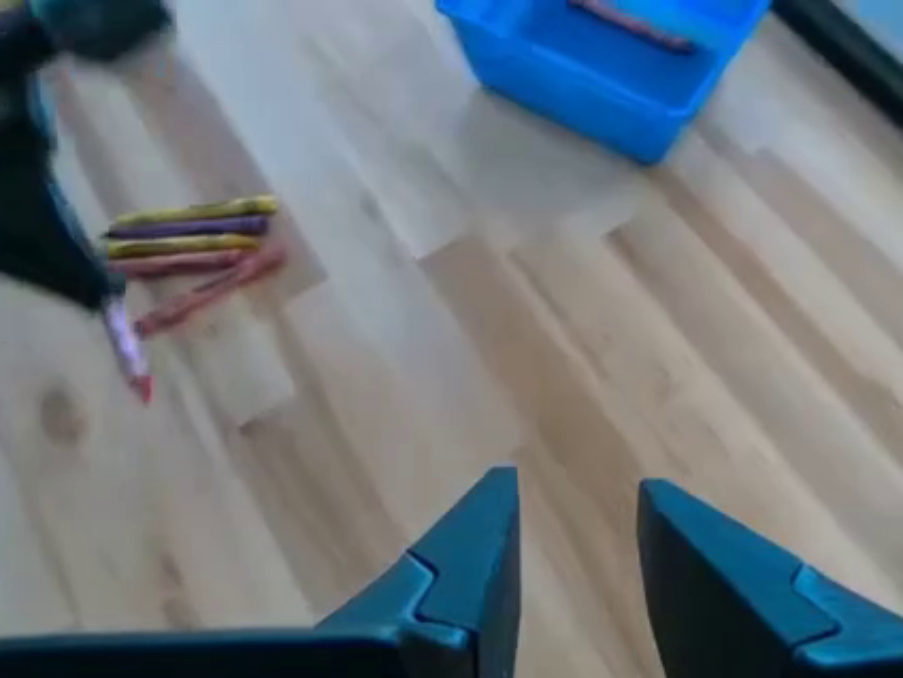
With the camera held level facing north, which way from centre lies the yellow crayon at <250, 205>, west or east?

West.

In the camera view, which side of the yellow crayon at <250, 205>, right or left, faces toward the gripper?

Right.

